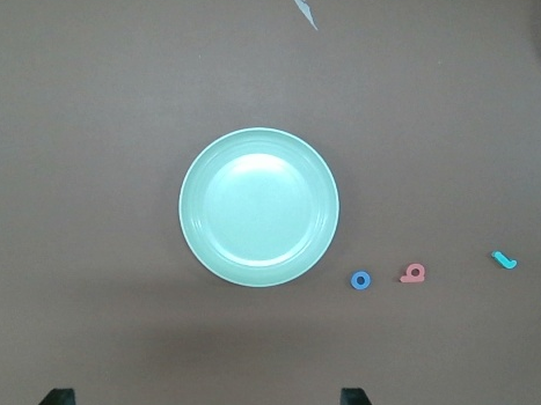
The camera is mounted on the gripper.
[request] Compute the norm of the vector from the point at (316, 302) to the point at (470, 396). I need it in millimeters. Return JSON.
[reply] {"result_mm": 256}
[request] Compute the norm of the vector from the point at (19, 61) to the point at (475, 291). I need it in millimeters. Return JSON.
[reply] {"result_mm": 660}
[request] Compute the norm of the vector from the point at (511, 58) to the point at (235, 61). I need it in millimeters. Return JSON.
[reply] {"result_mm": 351}
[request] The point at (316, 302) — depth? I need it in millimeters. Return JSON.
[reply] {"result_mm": 595}
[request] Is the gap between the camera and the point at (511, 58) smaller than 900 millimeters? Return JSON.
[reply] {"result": true}
